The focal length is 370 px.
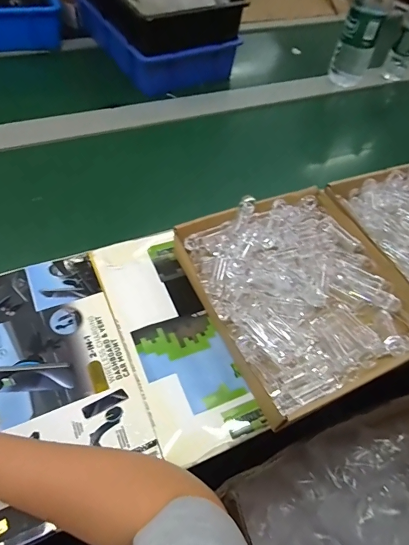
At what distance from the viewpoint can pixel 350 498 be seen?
2.074 ft

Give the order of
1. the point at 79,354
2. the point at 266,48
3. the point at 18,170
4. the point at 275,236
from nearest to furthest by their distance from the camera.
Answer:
the point at 79,354, the point at 275,236, the point at 18,170, the point at 266,48

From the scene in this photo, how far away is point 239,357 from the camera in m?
0.484

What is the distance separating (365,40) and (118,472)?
1.009 m

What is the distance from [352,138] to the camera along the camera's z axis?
101.3cm

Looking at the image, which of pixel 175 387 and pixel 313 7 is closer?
pixel 175 387

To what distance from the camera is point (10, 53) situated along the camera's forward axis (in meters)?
0.943

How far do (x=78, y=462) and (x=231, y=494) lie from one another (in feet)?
0.772

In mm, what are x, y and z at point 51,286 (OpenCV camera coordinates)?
(-216, 20, 522)

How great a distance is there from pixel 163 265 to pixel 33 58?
0.757m

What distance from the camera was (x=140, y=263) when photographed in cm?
56.2

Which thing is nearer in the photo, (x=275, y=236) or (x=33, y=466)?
(x=33, y=466)

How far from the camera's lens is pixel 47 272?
0.534 metres

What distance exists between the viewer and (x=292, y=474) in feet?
2.351

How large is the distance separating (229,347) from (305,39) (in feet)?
3.825

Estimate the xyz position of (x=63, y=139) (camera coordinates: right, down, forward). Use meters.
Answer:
(-0.281, -0.265, 0.749)

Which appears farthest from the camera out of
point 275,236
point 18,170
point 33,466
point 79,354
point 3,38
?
point 3,38

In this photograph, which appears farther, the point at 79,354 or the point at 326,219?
the point at 326,219

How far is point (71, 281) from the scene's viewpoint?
0.530 meters

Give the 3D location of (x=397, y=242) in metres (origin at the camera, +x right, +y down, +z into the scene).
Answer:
(0.306, -0.047, 0.589)

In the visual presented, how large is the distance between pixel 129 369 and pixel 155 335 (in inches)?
2.22

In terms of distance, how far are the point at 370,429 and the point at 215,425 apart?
454 mm

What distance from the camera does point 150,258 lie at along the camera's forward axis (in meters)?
0.568
